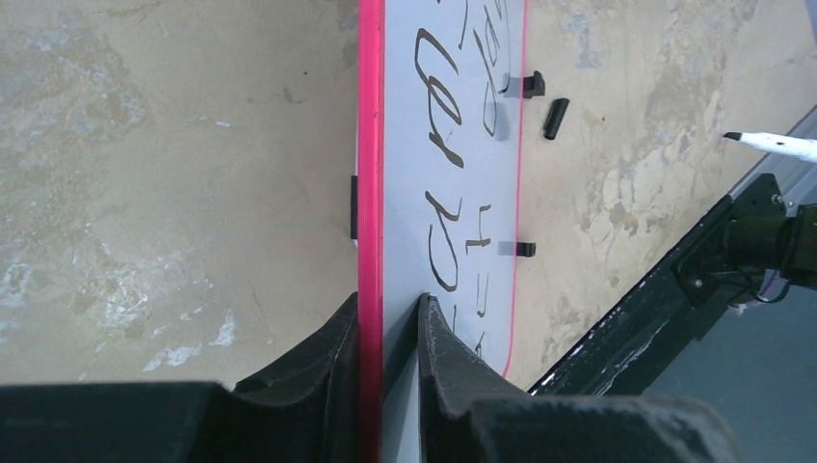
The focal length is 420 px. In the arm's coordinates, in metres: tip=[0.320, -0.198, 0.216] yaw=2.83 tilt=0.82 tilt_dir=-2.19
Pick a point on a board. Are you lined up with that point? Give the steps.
Board: pixel (405, 242)
Spot straight below the gripper: (325, 247)
Error right in the picture ≈ -0.002 m
Error up in the picture ≈ 0.023 m
Picture right, in the arm's axes = (cos(yaw), sin(yaw)) = (cos(2.83), sin(2.83)) = (-0.952, 0.307)
Picture up, in the arm's axes = (-sin(yaw), cos(yaw)) = (-0.307, -0.952)
Move = error right · picture right + error up · picture up = -0.002 · (-0.952, 0.307) + 0.023 · (-0.307, -0.952) = (-0.005, -0.023) m
Goal = tip + move = (0.320, -0.198) + (-0.005, -0.023) = (0.315, -0.221) m
Distance to move = √((-0.005)² + (-0.023)²) = 0.024 m
Lined up (within 0.02 m)? 0.024 ≥ 0.02, so no
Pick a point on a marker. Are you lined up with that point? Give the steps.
Marker: pixel (780, 145)
Spot straight below the gripper: (325, 247)
Error right in the picture ≈ 0.176 m
Error up in the picture ≈ 0.063 m
Picture right, in the arm's axes = (cos(yaw), sin(yaw)) = (cos(2.83), sin(2.83)) = (-0.952, 0.307)
Picture up, in the arm's axes = (-sin(yaw), cos(yaw)) = (-0.307, -0.952)
Move = error right · picture right + error up · picture up = 0.176 · (-0.952, 0.307) + 0.063 · (-0.307, -0.952) = (-0.187, -0.006) m
Goal = tip + move = (0.320, -0.198) + (-0.187, -0.006) = (0.133, -0.204) m
Distance to move = √((-0.187)² + (-0.006)²) = 0.187 m
Lined up (within 0.02 m)? 0.187 ≥ 0.02, so no
